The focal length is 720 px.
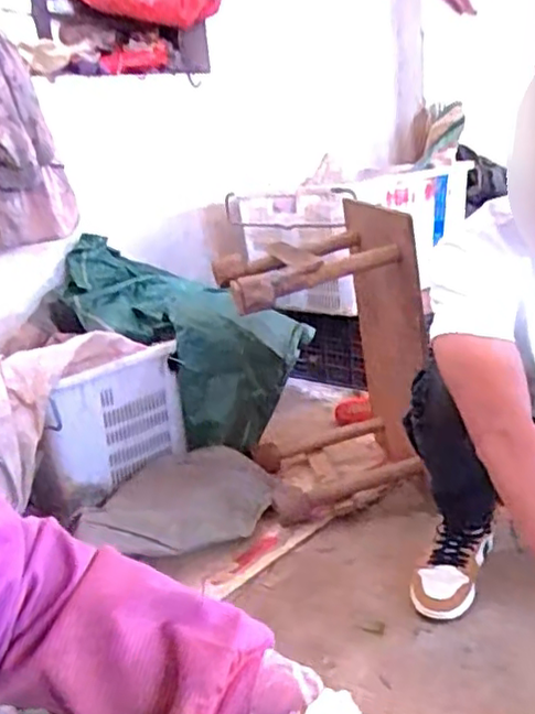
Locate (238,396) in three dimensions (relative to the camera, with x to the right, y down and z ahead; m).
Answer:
(-0.062, 0.086, 1.536)

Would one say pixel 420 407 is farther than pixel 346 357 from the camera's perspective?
No

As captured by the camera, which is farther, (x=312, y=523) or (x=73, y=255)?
(x=73, y=255)

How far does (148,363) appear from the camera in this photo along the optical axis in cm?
145.1

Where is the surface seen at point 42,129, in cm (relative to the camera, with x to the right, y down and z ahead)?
(-45.8, -46.0, 148.6)

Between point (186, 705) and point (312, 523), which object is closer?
point (186, 705)

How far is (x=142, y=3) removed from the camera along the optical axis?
1707 millimetres

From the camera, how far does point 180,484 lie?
59.34 inches

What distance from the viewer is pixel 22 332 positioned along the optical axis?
5.063 feet

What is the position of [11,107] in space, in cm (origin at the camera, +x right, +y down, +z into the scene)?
(-50.7, -49.1, 144.8)

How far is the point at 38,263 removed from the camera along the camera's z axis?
1.68m

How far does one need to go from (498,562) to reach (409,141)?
4.947 feet

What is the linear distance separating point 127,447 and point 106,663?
3.853 feet

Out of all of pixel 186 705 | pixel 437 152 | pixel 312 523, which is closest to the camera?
pixel 186 705

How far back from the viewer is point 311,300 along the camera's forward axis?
187.3 cm

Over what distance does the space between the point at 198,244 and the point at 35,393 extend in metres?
0.76

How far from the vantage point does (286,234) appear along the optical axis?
1.79 meters

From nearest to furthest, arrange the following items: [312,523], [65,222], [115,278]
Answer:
1. [312,523]
2. [65,222]
3. [115,278]

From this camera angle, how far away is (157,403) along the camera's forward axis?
149.6cm

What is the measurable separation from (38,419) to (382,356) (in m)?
0.74

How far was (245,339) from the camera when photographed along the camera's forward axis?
1.53 meters

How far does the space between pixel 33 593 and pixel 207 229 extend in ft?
5.28

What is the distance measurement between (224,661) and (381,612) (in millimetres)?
917
